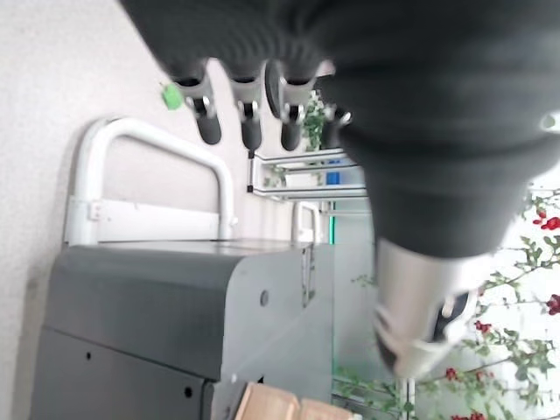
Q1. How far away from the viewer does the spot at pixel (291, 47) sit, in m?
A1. ~0.082m.

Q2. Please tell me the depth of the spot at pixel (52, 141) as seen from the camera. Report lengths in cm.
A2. ~43.2cm.

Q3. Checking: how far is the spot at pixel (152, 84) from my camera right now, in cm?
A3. ~60.2cm.

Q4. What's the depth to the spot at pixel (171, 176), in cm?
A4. ~69.3cm.

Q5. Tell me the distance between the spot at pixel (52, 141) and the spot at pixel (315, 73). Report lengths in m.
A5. ~0.492m.

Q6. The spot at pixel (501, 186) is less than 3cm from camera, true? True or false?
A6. False.

